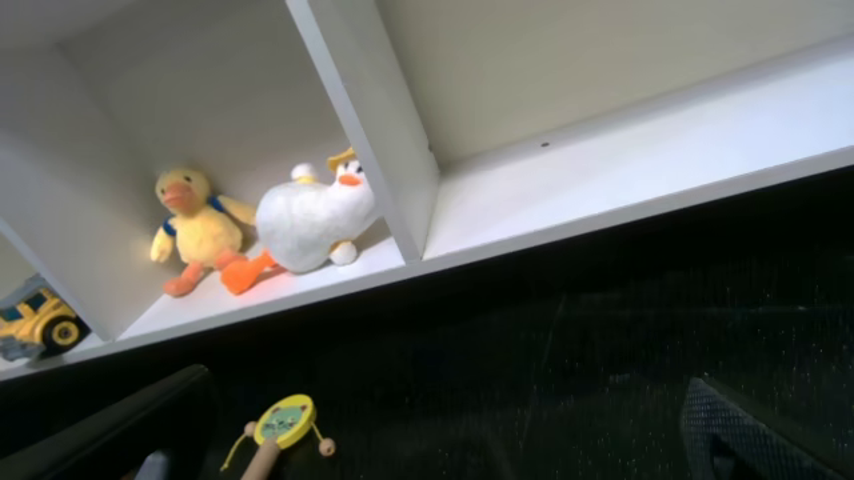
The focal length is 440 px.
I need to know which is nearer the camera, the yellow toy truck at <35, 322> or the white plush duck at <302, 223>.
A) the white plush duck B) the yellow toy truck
A)
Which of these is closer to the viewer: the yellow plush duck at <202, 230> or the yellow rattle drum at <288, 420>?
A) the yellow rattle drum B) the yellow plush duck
A)
